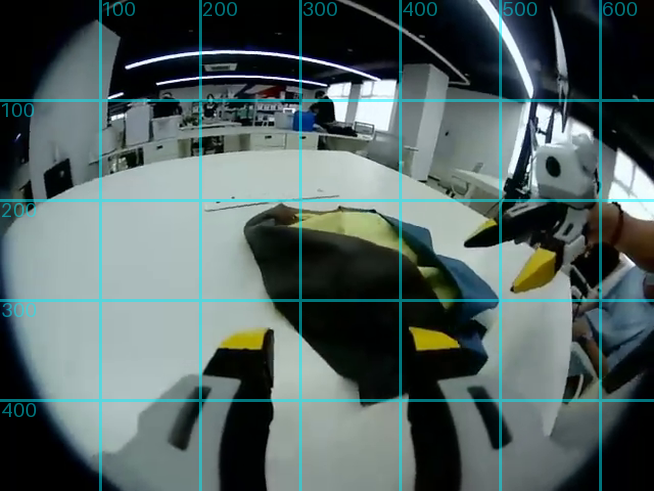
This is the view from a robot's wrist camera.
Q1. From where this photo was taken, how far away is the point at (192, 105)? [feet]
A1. About 13 feet.

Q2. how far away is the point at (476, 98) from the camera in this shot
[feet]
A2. About 11 feet.

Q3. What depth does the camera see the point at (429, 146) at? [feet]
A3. About 13 feet.

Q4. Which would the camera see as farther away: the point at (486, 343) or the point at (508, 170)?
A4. The point at (508, 170).

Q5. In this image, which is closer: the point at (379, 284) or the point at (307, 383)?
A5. The point at (307, 383).

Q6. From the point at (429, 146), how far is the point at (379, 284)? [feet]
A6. About 15 feet.

